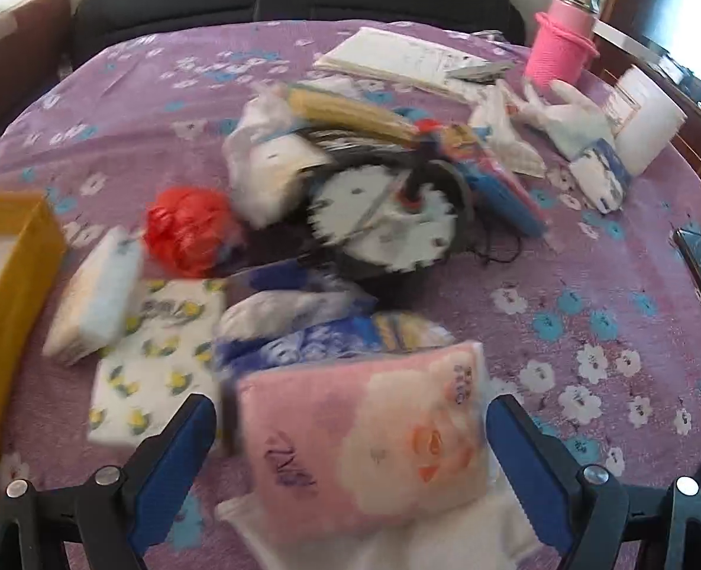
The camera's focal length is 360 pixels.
**Question:** Tell me the distance between the camera and the pink tissue pack at (360, 438). Measure in cm. No need to be exact.
**Answer:** ~10cm

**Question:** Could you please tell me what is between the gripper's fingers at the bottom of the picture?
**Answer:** It is a pink soft pack with a pale cartoon-like design on it.

**Question:** Which of the blue-white pack at (307, 337) and the red bag at (186, 237) is at the front, depth-wise?
**Answer:** the blue-white pack

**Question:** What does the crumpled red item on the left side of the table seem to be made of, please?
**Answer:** It seems to be made of thin plastic.

**Question:** Checking: how far is the white disc at (390, 225) from my camera right now, in cm? No need to be exact.
**Answer:** ~14cm

**Question:** How far is it from the pink tissue pack at (360, 438) over to the blue-white pack at (307, 337), in cm? No need to be exact.
**Answer:** ~4cm

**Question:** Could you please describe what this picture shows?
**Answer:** A two-fingered gripper is over a table with a purple floral cloth, where packs, crumpled plastic, a round black-and-white object and other items are spread out.

